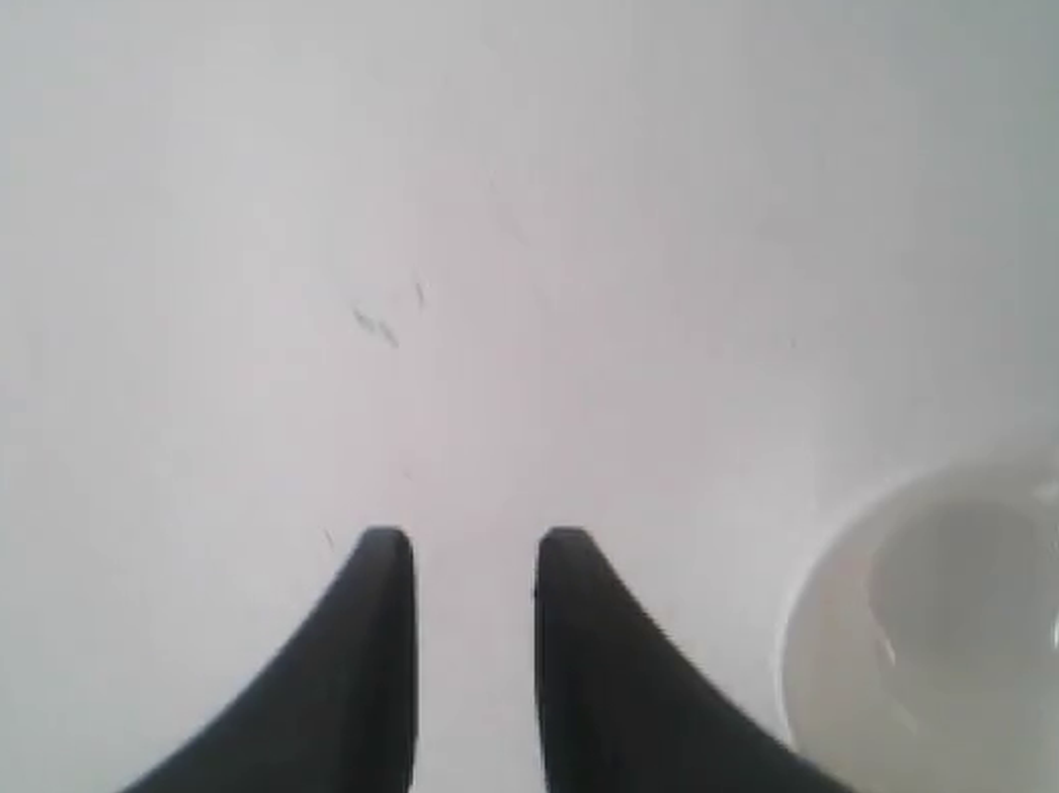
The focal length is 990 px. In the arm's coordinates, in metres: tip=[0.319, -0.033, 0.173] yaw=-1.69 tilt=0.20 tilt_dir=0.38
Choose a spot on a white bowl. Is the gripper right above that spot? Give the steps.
White bowl: pixel (958, 644)
Going straight down, the gripper lands at: (522, 339)
Gap right in the picture ~ 0.124 m
Gap up in the picture ~ -0.084 m
Picture right, in the arm's axes = (cos(yaw), sin(yaw)) = (cos(-1.69), sin(-1.69)) = (-0.119, -0.993)
Picture up, in the arm's axes = (-sin(yaw), cos(yaw)) = (0.993, -0.119)
Move = gap right * picture right + gap up * picture up = 0.124 * (-0.119, -0.993) + (-0.084) * (0.993, -0.119) = (-0.098, -0.113) m
New position = tip + move = (0.319, -0.033) + (-0.098, -0.113) = (0.221, -0.146) m
Distance to move = sqrt((-0.098)**2 + (-0.113)**2) = 0.150 m
Lined up (within 0.02 m)? 0.150 >= 0.02, so no
